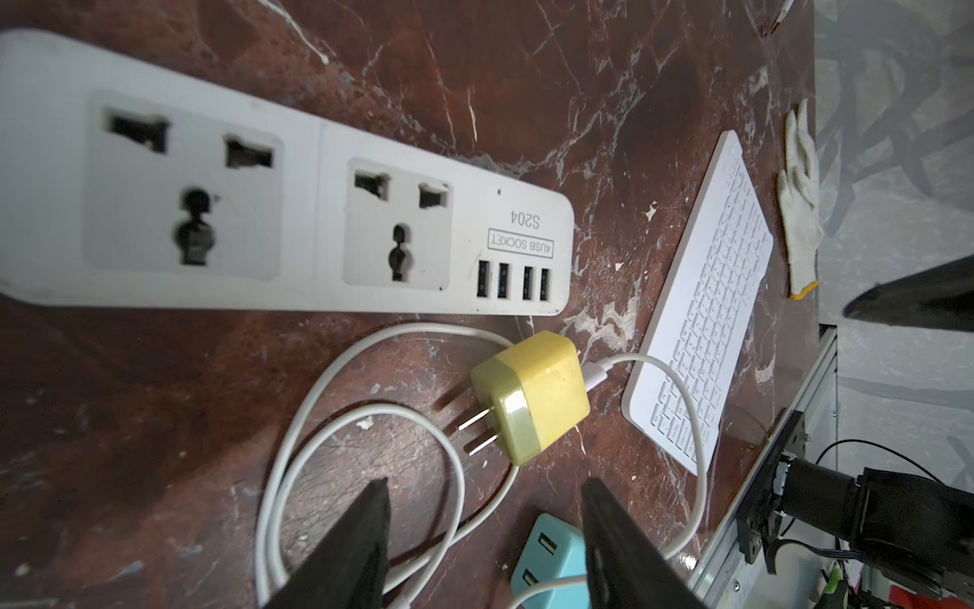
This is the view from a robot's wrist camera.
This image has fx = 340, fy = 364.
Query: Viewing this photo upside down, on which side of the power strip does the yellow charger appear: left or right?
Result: left
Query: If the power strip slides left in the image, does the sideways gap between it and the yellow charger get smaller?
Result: no
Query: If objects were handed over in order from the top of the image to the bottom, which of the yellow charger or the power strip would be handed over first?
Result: the power strip
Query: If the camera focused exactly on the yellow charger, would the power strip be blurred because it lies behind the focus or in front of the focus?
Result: in front of the focus
